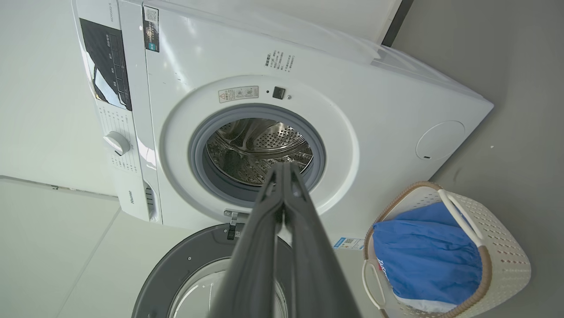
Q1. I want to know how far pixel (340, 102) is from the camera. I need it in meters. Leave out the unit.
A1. 0.425

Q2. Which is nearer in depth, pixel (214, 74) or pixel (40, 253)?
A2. pixel (214, 74)

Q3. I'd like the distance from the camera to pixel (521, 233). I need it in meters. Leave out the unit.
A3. 0.384

